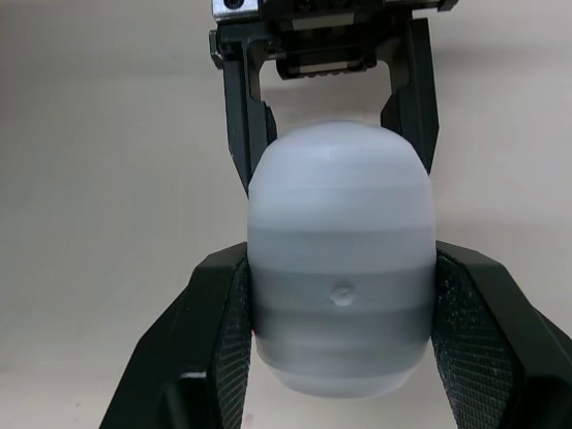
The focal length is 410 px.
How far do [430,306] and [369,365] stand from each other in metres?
0.018

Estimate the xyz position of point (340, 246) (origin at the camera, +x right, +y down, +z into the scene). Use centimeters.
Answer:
(1.1, 0.6, 7.8)

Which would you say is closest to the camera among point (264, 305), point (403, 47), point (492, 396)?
point (492, 396)

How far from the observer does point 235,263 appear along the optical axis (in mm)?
80

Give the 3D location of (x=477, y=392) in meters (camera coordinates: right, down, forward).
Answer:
(0.032, 0.030, 0.066)

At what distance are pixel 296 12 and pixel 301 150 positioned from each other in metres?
0.063

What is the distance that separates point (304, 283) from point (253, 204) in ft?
0.069

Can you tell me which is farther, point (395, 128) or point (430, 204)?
point (395, 128)

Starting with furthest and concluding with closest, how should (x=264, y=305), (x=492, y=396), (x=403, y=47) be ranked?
1. (x=403, y=47)
2. (x=264, y=305)
3. (x=492, y=396)

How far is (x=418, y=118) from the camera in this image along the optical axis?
13.4 cm

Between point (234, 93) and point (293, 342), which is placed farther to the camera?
point (234, 93)

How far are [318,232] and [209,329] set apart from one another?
1.09 inches

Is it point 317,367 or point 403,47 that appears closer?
point 317,367

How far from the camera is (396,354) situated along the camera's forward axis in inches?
3.22

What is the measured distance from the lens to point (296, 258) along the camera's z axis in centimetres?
8.0

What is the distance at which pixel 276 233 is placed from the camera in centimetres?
8.2

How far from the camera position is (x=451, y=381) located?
7.9cm

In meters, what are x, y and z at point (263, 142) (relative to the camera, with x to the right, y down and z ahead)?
(-0.008, -0.024, 0.138)

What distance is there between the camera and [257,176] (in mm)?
92

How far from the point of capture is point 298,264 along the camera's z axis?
8.0 centimetres

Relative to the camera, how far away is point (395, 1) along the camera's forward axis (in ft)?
0.416
